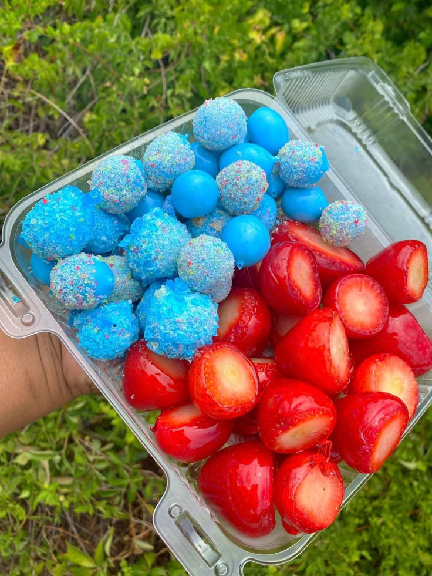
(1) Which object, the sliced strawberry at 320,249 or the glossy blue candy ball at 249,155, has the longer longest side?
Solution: the sliced strawberry
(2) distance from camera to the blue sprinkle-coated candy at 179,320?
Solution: 34.9 centimetres
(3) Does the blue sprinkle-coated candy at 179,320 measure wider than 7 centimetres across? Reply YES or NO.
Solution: NO
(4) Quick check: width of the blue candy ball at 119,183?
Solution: 2.8 centimetres
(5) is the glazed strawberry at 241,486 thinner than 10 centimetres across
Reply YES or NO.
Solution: YES
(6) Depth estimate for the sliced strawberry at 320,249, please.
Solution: 39.8 centimetres
